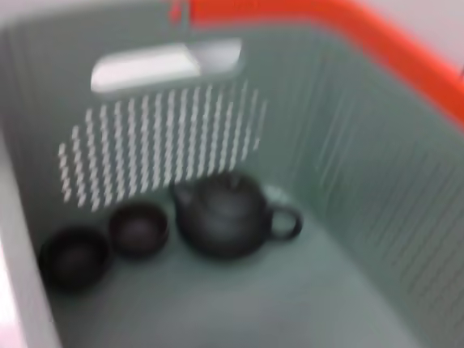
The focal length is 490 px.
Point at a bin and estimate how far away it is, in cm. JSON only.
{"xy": [348, 170], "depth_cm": 39.7}
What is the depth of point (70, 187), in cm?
35.6
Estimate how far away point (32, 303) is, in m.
0.191
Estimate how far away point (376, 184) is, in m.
0.376
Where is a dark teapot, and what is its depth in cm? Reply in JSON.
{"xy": [231, 214], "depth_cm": 37.7}
